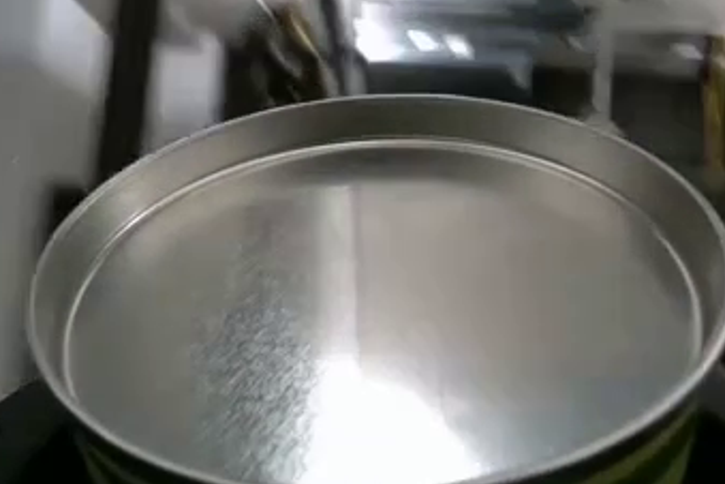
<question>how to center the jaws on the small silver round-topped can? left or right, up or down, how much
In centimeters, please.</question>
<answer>I'd say 0.3 centimeters to the left and 1.7 centimeters up.</answer>
